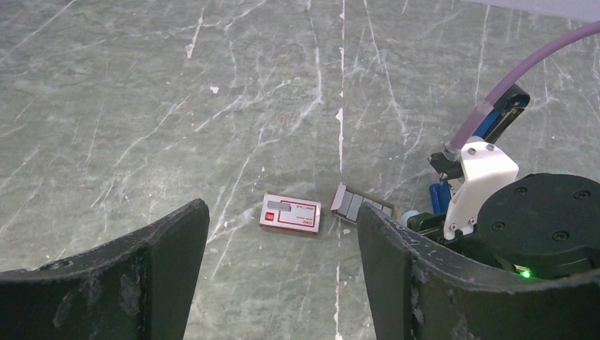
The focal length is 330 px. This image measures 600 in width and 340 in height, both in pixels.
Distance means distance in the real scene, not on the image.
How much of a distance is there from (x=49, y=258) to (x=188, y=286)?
321 mm

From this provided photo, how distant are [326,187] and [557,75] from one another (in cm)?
46.8

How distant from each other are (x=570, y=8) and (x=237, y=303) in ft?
2.512

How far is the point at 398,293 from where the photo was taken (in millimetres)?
90

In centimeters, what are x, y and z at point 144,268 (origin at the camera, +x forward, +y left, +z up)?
(8.7, 4.1, -2.6)

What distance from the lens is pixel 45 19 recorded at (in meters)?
0.459

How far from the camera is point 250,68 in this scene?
0.476m

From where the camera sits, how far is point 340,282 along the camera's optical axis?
0.378m

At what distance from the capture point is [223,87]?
0.457 meters

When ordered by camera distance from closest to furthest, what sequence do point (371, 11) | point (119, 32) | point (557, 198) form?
point (557, 198) < point (119, 32) < point (371, 11)

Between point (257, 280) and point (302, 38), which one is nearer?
point (257, 280)

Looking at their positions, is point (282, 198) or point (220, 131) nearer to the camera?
point (282, 198)

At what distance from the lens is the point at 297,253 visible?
1.259ft

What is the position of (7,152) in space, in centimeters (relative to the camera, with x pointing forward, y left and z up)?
(38.0, 34.8, 2.1)

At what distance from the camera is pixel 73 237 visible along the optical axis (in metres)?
0.355

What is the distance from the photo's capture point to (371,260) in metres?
0.121

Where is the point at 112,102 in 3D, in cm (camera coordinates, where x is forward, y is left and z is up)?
(42.4, 24.6, 8.9)

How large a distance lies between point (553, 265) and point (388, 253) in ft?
0.342

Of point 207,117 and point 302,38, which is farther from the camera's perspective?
point 302,38

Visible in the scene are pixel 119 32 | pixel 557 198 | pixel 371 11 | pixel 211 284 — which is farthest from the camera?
pixel 371 11

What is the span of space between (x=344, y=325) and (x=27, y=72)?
51.2 centimetres

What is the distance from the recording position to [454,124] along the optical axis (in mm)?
490

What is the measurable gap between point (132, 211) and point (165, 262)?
12.40 inches
